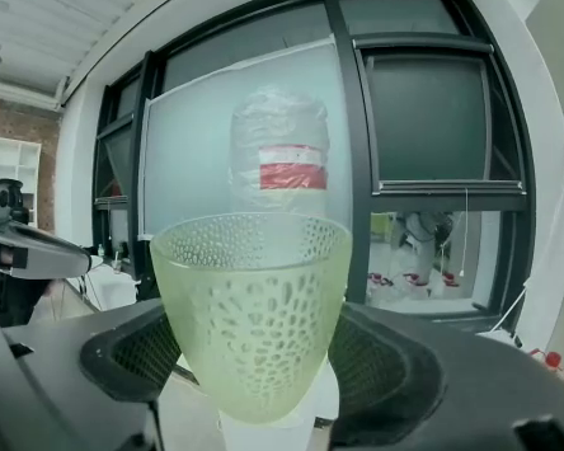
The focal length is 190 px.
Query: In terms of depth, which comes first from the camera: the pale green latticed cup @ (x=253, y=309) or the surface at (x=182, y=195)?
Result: The pale green latticed cup @ (x=253, y=309).
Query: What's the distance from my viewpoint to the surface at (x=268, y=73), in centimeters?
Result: 99.1 cm.
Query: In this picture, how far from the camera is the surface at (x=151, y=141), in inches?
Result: 53.4 in.
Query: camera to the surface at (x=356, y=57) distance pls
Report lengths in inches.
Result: 30.6 in.
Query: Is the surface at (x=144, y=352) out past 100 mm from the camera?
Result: No.
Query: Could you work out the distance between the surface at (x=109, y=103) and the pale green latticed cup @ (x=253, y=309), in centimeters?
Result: 312.0 cm.
